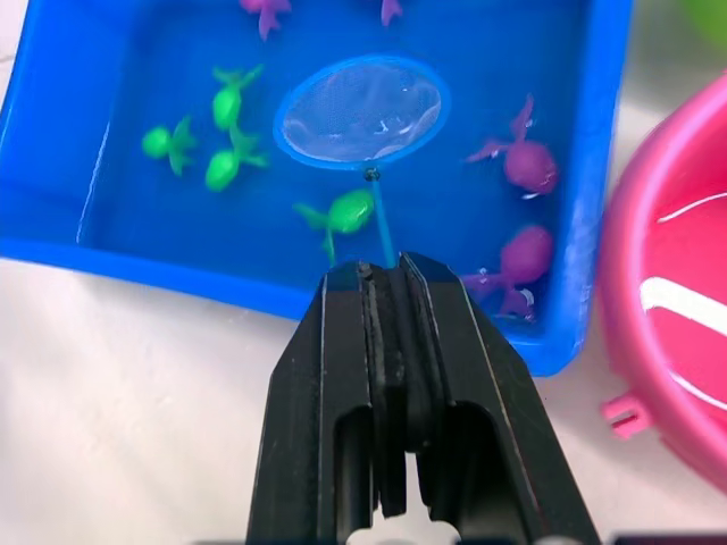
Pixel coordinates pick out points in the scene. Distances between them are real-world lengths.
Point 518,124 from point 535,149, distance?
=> 0.6 inches
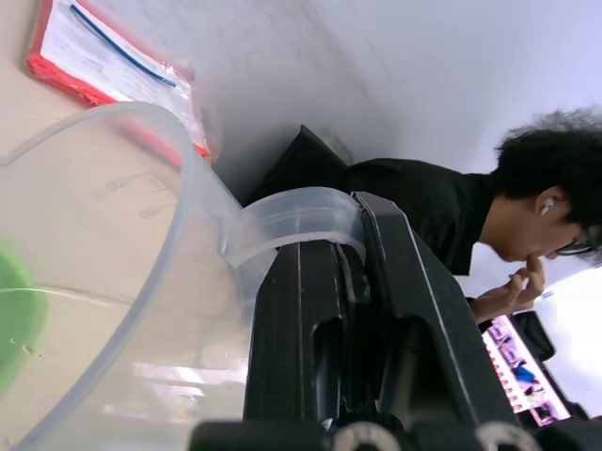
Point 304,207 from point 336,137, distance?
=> 31.9 inches
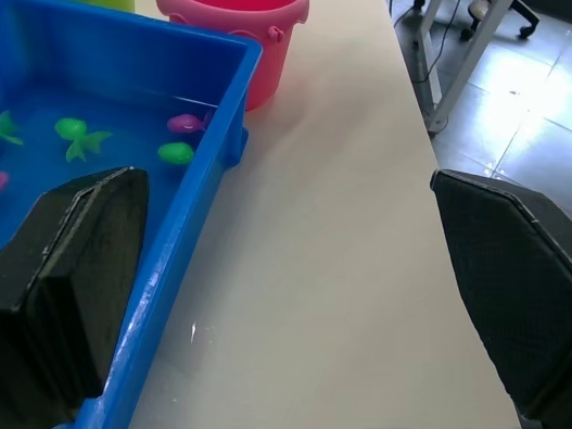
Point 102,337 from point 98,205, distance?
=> 0.8 inches
